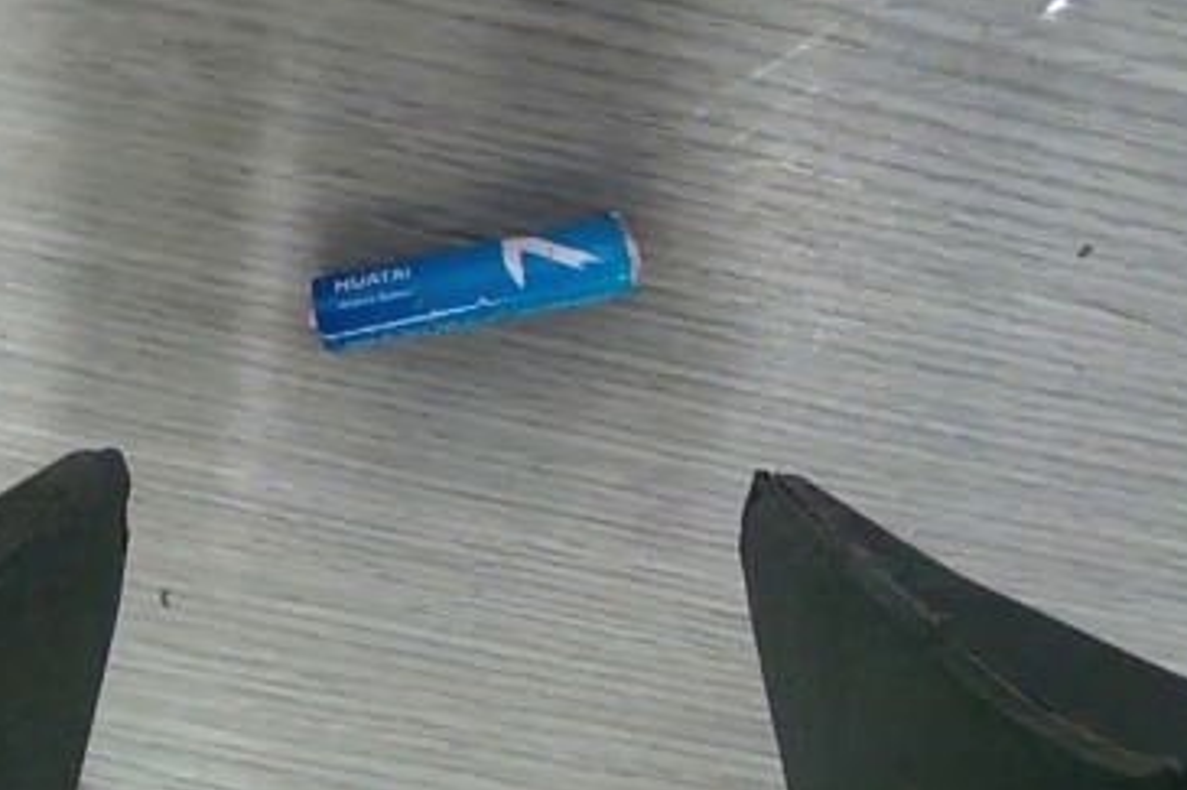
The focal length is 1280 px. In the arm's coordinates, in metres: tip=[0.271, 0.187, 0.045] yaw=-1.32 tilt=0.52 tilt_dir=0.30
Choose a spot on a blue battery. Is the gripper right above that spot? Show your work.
Blue battery: at (567, 268)
Spot straight below the gripper: (439, 385)
Gap right in the picture: about 0.017 m
Gap up in the picture: about 0.021 m
Picture right, in the arm's axes = (cos(yaw), sin(yaw)) = (cos(-1.32), sin(-1.32)) = (0.248, -0.969)
Picture up, in the arm's axes = (-sin(yaw), cos(yaw)) = (0.969, 0.248)
Move = gap right * picture right + gap up * picture up = 0.017 * (0.248, -0.969) + 0.021 * (0.969, 0.248) = (0.025, -0.011) m
New position = tip + move = (0.271, 0.187) + (0.025, -0.011) = (0.296, 0.176) m
Distance to move = sqrt(0.025^2 + (-0.011)^2) = 0.027 m
Lined up (within 0.02 m)? 0.027 >= 0.02, so no
